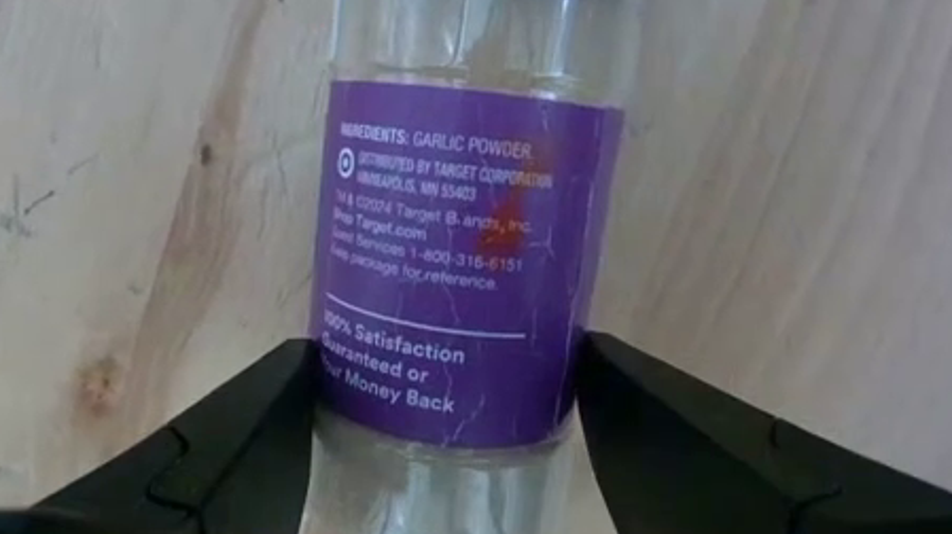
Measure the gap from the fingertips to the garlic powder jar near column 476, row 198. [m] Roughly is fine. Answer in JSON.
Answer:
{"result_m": 0.03}
